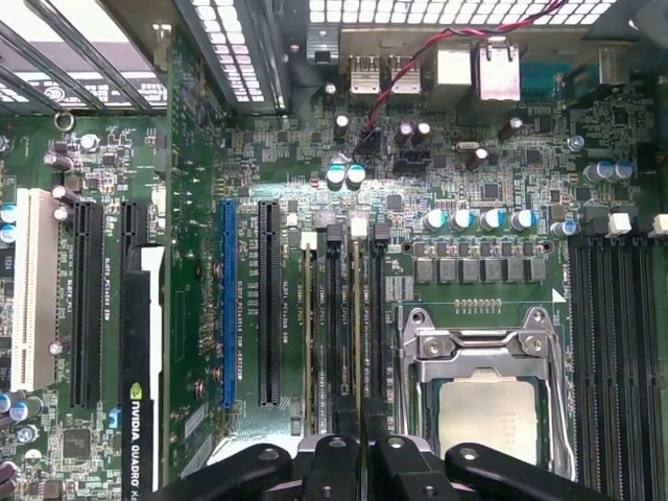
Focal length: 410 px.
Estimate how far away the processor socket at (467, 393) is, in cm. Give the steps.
Real size ≈ 7.6 cm
Endpoints: (396, 394), (564, 392)
Apparent size = √((564 - 396)² + (394 - 392)²) = 168 px
Depth = focal length × real size / apparent size = 410 × 7.6 / 168 = 18.5 cm
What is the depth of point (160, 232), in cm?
18.9
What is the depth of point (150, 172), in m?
0.192
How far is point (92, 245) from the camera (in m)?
0.185
